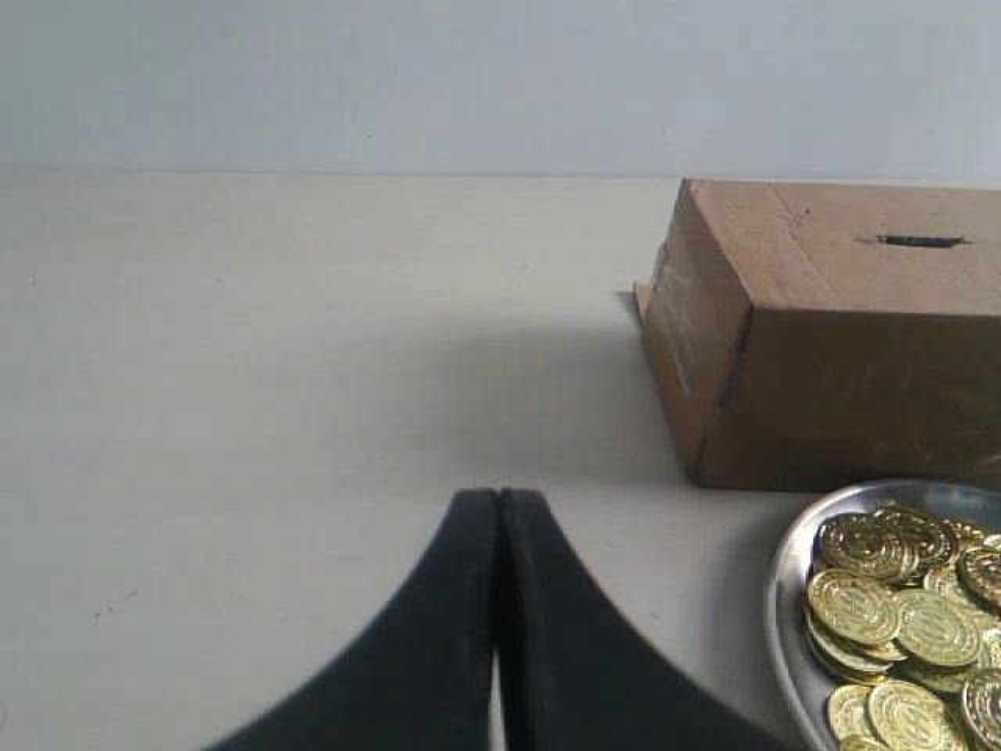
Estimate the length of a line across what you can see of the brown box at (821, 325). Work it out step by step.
Physical span: about 16.2 cm
Edges: (821, 185), (821, 488)
Span in pixels = 488 - 185 = 303 px
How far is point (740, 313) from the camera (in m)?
0.324
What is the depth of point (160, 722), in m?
0.270
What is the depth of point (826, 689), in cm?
29.1
